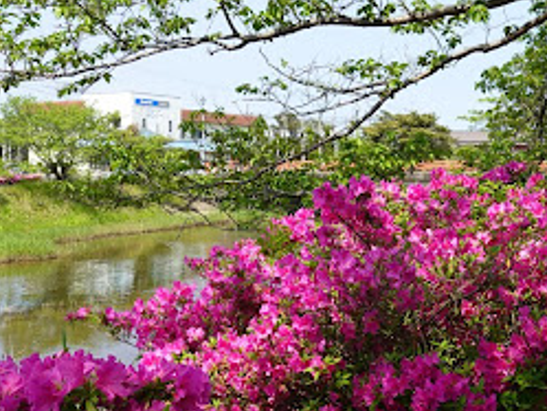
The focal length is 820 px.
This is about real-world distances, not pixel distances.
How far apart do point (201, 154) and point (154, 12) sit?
1.38 metres

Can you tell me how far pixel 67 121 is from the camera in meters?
56.6

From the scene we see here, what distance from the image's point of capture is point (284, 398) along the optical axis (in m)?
4.52

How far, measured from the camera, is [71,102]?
7090 cm

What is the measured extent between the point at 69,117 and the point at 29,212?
20635mm

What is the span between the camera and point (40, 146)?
5428 cm

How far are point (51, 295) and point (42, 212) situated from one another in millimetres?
16869

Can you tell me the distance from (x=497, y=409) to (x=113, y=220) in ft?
117

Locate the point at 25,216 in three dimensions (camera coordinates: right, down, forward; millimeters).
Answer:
(-10441, 455, 37340)

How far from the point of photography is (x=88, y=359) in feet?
8.31

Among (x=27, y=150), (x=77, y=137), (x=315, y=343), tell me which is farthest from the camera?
(x=27, y=150)

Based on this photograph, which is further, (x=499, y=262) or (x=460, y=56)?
(x=460, y=56)

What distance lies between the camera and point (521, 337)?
14.2 ft

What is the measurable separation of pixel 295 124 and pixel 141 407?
5.32 metres

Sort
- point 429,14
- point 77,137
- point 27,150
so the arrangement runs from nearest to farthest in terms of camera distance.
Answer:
1. point 429,14
2. point 77,137
3. point 27,150

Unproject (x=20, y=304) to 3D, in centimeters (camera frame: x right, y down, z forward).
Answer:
(-592, 235, 2084)

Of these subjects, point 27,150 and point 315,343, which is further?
point 27,150

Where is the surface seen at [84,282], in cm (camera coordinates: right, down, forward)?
(-518, 215, 2419)

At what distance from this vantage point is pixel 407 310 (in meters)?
4.56

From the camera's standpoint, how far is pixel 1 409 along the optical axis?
235 cm

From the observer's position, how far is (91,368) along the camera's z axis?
97.1 inches

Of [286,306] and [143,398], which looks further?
[286,306]

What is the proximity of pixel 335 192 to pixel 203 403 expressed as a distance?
301 centimetres
